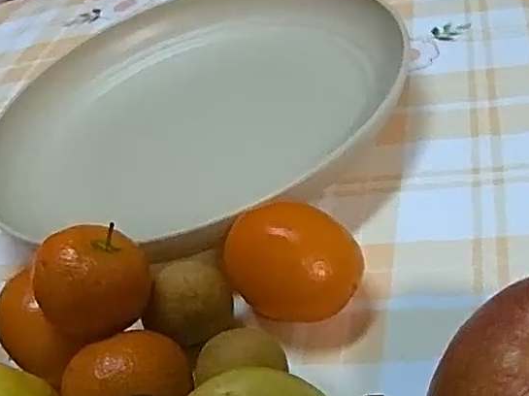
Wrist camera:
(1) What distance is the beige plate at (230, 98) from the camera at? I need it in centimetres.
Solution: Roughly 33 cm.
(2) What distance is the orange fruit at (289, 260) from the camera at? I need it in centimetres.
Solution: Roughly 21 cm.
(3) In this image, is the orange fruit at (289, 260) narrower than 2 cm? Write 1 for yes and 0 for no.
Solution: 0
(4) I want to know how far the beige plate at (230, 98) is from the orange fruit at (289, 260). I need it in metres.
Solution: That's roughly 0.14 m.
